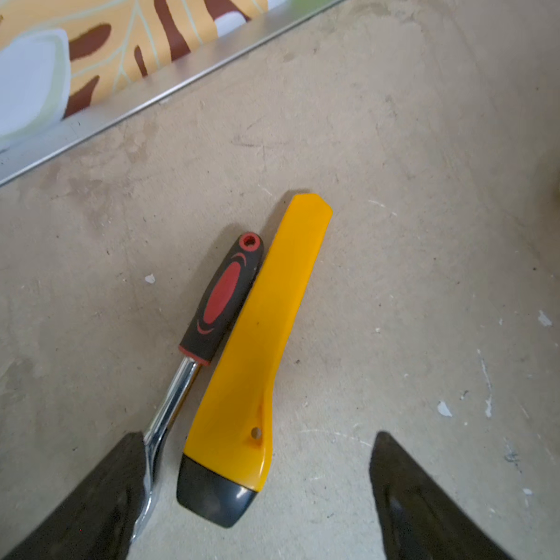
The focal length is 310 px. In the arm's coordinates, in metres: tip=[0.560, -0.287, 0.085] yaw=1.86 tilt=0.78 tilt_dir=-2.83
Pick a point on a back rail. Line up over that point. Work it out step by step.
Back rail: pixel (104, 122)
Where the gripper would land: (263, 429)
Error right in the image ≈ -0.105 m
Error up in the image ≈ 0.173 m
Image right, in the arm's axes = (cos(yaw), sin(yaw)) = (cos(1.86), sin(1.86)) = (-0.285, 0.958)
Image up, in the arm's axes = (-sin(yaw), cos(yaw)) = (-0.958, -0.285)
Move = error right × image right + error up × image up = -0.105 × (-0.285, 0.958) + 0.173 × (-0.958, -0.285) = (-0.136, -0.150) m
Target = tip + move = (0.560, -0.287) + (-0.136, -0.150) = (0.424, -0.437) m
Distance to move = √((-0.136)² + (-0.150)²) = 0.202 m
Already lined up (within 0.02 m)? 0.202 ≥ 0.02, so no
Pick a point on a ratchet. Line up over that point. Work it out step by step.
Ratchet: pixel (222, 295)
Where the gripper would land: (263, 429)
Error right in the image ≈ -0.020 m
Error up in the image ≈ 0.057 m
Image right, in the arm's axes = (cos(yaw), sin(yaw)) = (cos(1.86), sin(1.86)) = (-0.285, 0.958)
Image up, in the arm's axes = (-sin(yaw), cos(yaw)) = (-0.958, -0.285)
Move = error right × image right + error up × image up = -0.020 × (-0.285, 0.958) + 0.057 × (-0.958, -0.285) = (-0.049, -0.035) m
Target = tip + move = (0.560, -0.287) + (-0.049, -0.035) = (0.511, -0.322) m
Distance to move = √((-0.049)² + (-0.035)²) = 0.060 m
Already lined up (within 0.02 m)? 0.060 ≥ 0.02, so no
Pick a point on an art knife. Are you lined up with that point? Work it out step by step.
Art knife: pixel (252, 348)
Where the gripper would land: (263, 429)
Error right in the image ≈ -0.006 m
Error up in the image ≈ 0.034 m
Image right, in the arm's axes = (cos(yaw), sin(yaw)) = (cos(1.86), sin(1.86)) = (-0.285, 0.958)
Image up, in the arm's axes = (-sin(yaw), cos(yaw)) = (-0.958, -0.285)
Move = error right × image right + error up × image up = -0.006 × (-0.285, 0.958) + 0.034 × (-0.958, -0.285) = (-0.031, -0.015) m
Target = tip + move = (0.560, -0.287) + (-0.031, -0.015) = (0.529, -0.302) m
Distance to move = √((-0.031)² + (-0.015)²) = 0.034 m
Lined up (within 0.02 m)? 0.034 ≥ 0.02, so no
